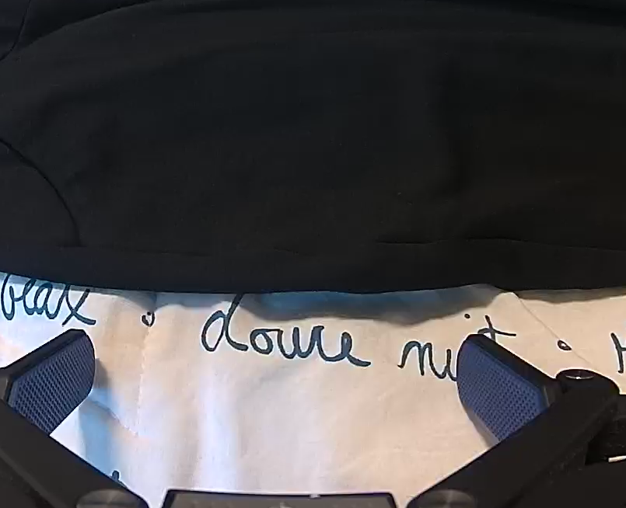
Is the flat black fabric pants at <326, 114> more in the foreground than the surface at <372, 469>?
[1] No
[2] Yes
[1]
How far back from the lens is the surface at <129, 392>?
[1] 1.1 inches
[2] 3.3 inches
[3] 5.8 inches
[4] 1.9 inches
[3]
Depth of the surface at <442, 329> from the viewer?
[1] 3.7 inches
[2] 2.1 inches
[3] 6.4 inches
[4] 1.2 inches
[3]
